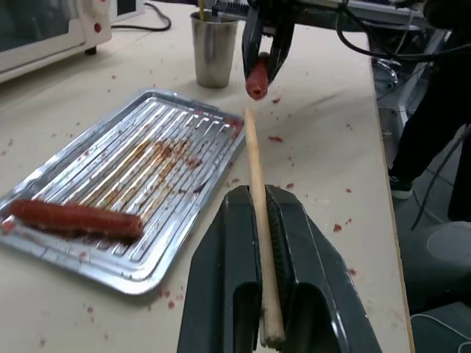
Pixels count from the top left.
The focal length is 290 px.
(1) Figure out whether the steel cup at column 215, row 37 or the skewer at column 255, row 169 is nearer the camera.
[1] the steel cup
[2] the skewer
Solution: [2]
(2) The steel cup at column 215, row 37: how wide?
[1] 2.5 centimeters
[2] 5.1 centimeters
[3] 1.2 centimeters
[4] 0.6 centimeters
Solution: [2]
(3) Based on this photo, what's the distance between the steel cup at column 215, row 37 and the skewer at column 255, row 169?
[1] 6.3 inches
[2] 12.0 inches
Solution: [2]
